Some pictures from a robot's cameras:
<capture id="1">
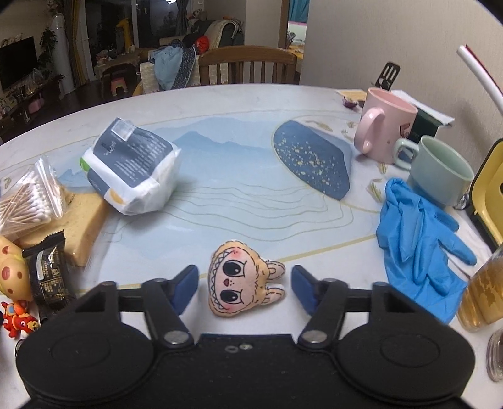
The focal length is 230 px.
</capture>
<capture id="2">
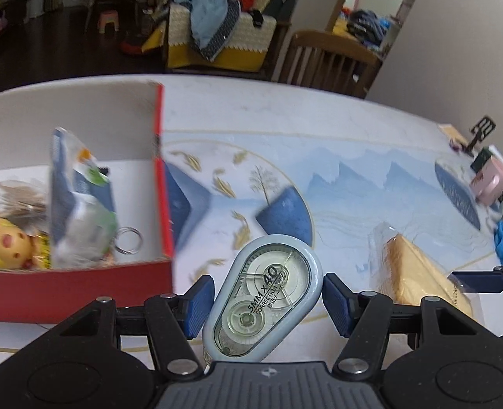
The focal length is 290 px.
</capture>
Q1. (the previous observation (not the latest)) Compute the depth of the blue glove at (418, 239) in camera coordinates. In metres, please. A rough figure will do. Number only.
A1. 0.18

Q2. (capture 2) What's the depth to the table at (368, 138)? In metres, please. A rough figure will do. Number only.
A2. 0.54

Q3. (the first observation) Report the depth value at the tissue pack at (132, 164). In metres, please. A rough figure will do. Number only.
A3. 0.21

